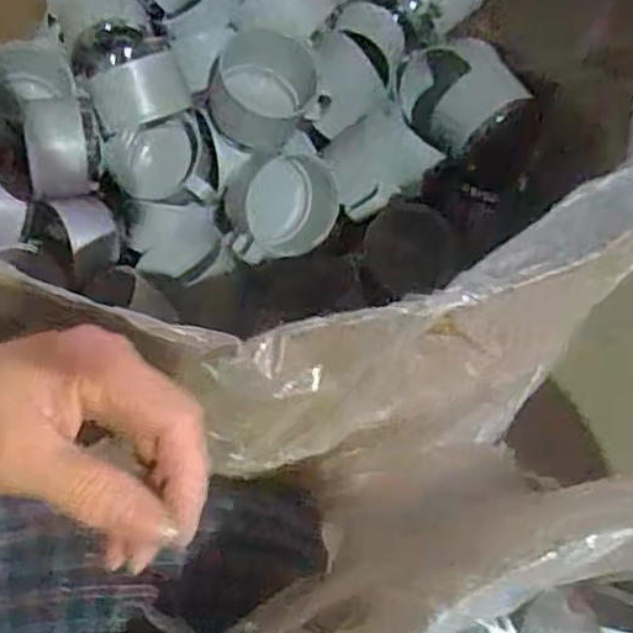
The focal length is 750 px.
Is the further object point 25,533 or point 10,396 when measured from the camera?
point 25,533

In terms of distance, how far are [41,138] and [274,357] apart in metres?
0.430

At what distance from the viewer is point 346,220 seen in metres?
0.737

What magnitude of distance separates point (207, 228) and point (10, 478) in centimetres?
51.3

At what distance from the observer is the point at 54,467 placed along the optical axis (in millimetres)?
246

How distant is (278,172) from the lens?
2.385 feet

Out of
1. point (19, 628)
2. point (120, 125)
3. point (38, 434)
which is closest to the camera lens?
point (38, 434)

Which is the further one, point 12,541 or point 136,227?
point 136,227

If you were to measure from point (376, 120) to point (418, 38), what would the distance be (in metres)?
0.103

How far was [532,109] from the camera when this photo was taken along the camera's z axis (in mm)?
771

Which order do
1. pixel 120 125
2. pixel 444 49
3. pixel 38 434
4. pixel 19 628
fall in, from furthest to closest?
pixel 444 49 → pixel 120 125 → pixel 19 628 → pixel 38 434

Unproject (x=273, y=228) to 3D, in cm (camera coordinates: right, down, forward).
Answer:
(-4.7, -8.5, 75.8)

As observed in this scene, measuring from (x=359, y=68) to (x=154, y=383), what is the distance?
60.8 cm

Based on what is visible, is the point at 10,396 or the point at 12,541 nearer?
the point at 10,396

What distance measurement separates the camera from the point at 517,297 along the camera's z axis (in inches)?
16.29

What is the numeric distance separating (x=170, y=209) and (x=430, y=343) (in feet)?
1.343

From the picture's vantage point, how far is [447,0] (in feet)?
2.622

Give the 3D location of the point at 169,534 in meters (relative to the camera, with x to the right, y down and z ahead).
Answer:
(-0.052, 0.077, 0.251)

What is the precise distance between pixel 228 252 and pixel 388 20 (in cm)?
30.7

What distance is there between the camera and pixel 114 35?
0.732 m

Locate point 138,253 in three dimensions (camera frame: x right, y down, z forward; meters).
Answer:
(-0.180, -0.062, 0.741)

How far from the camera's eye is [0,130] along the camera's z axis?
705 mm

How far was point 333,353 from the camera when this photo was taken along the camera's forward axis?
1.262 ft
